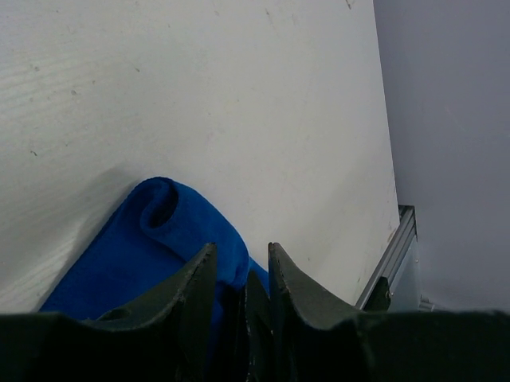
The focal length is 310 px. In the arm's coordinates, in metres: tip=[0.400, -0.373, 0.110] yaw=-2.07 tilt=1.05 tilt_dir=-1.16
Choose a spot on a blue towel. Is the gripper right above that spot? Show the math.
Blue towel: at (163, 223)
Going straight down, the gripper lands at: (163, 225)
Gap right in the picture ≈ 0.002 m
Gap up in the picture ≈ 0.001 m
Picture right, in the arm's axes = (cos(yaw), sin(yaw)) = (cos(-2.07), sin(-2.07)) = (-0.479, -0.878)
Picture up, in the arm's axes = (-sin(yaw), cos(yaw)) = (0.878, -0.479)
Move = gap right × picture right + gap up × picture up = 0.002 × (-0.479, -0.878) + 0.001 × (0.878, -0.479) = (0.000, -0.002) m
Goal = tip + move = (0.400, -0.373) + (0.000, -0.002) = (0.400, -0.375) m
Length of the move = √(0.000² + (-0.002)²) = 0.002 m
Lined up (within 0.02 m)? 0.002 < 0.02, so yes
